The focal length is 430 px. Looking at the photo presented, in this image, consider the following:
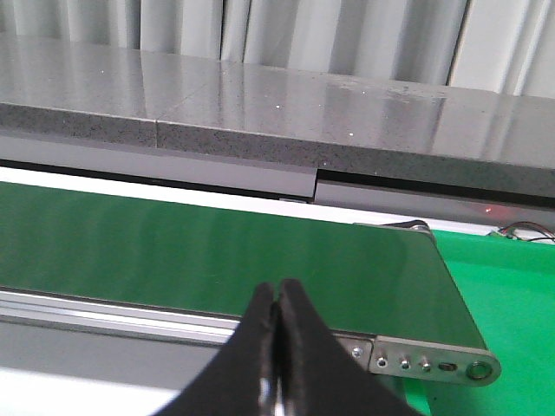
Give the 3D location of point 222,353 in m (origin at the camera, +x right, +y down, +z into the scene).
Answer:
(-0.010, 0.028, 0.078)

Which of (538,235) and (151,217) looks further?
(538,235)

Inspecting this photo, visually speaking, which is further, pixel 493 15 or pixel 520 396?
pixel 493 15

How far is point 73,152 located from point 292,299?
57.4 cm

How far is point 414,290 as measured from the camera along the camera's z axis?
32.6 cm

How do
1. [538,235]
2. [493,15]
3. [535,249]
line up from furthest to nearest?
[493,15], [538,235], [535,249]

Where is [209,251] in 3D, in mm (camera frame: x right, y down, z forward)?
(-53, 44, 346)

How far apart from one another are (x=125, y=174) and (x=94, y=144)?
0.057 m

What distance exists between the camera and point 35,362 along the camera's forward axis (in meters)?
0.315

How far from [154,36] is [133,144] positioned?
659 millimetres

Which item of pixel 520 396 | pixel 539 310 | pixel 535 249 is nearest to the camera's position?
pixel 520 396

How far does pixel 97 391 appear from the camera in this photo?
301 millimetres

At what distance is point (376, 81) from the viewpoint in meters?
1.050

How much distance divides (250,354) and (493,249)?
0.484 m

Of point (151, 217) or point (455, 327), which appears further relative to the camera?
point (151, 217)

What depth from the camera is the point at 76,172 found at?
0.606 metres

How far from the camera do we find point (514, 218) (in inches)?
23.53

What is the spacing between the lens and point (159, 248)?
1.128ft

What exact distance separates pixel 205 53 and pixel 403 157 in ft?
2.377

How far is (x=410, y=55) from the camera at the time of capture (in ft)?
3.700

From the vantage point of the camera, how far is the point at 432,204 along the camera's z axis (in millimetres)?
600

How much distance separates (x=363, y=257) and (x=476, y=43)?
93.7 centimetres

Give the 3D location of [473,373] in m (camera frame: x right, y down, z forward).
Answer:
(0.128, 0.113, 0.278)
